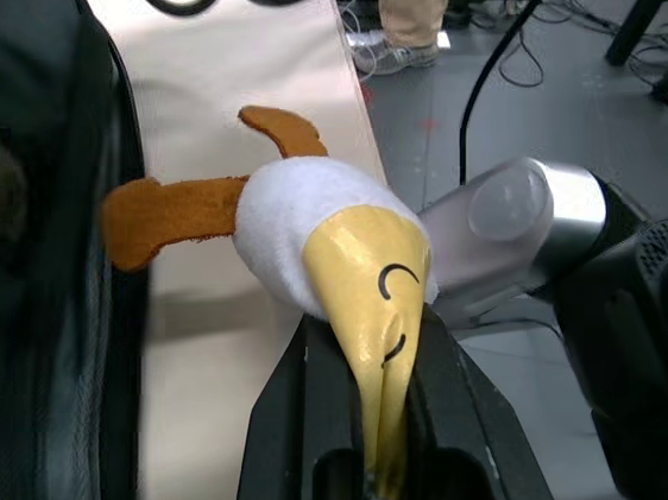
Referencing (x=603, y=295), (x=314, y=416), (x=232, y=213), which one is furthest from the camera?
(x=603, y=295)

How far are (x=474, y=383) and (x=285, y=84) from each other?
0.159 metres

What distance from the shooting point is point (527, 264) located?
11.66 inches

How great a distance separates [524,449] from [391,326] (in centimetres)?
2.4

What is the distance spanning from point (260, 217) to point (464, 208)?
276 mm

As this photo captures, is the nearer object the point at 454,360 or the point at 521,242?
the point at 454,360

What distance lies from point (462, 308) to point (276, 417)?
0.313 m

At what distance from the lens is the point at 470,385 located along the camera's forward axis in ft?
0.224

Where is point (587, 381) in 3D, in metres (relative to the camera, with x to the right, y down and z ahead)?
(0.136, 0.071, 0.252)

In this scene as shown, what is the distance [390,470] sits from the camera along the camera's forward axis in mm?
66

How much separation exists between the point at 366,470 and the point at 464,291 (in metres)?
0.295

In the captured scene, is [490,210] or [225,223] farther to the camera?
[490,210]

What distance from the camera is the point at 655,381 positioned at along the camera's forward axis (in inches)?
8.39

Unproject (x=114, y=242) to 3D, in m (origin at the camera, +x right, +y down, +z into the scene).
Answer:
(-0.046, -0.001, 0.096)

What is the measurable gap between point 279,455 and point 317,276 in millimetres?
27

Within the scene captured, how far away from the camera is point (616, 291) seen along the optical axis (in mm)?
238

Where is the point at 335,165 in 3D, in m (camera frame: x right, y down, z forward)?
(0.000, -0.016, 0.088)

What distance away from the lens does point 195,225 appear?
97 mm

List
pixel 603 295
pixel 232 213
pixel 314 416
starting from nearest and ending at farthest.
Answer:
1. pixel 314 416
2. pixel 232 213
3. pixel 603 295

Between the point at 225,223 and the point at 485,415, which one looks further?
the point at 225,223

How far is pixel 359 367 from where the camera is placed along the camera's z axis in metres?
0.067

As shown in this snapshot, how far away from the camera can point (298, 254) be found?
0.086 m

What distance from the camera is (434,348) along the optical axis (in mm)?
72
